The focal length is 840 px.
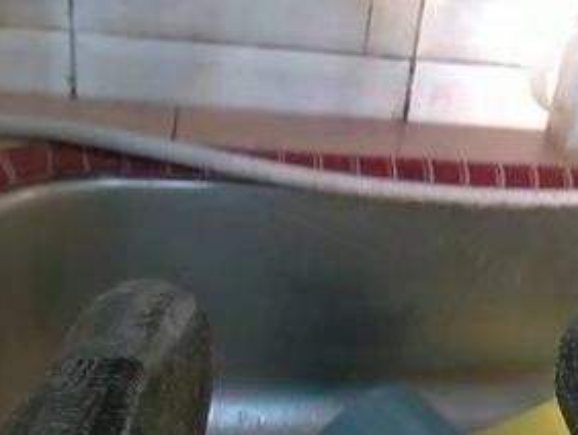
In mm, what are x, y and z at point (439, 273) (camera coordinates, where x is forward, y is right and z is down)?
(427, 79, 30)

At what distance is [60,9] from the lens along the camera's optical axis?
44.4cm

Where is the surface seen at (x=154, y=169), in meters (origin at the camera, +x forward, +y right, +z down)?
(0.400, -0.064, -0.023)

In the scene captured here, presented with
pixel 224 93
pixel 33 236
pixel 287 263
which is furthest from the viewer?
pixel 224 93

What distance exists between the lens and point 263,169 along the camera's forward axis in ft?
1.303

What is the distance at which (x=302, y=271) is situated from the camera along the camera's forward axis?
1.375ft

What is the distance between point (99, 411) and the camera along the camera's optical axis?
0.227ft

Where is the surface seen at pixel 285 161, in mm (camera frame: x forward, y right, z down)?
(415, -1, -28)

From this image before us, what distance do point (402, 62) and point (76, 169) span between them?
19.6 cm

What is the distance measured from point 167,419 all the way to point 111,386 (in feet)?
0.034

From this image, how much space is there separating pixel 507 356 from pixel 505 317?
0.026 m

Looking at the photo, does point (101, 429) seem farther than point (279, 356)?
No

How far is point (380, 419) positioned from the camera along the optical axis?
370 millimetres

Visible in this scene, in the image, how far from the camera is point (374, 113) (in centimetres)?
48.4

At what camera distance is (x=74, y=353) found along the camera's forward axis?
3.14 inches

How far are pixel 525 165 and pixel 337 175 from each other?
0.360 ft

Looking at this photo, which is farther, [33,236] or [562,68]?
[562,68]

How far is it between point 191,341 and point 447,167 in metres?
0.347

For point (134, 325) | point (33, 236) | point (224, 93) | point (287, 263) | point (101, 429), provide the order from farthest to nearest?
point (224, 93), point (287, 263), point (33, 236), point (134, 325), point (101, 429)

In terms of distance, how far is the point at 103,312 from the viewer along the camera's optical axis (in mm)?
93

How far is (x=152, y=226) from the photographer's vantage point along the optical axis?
40.1cm

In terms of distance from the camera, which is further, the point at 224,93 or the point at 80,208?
the point at 224,93

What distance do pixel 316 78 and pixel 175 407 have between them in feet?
1.317
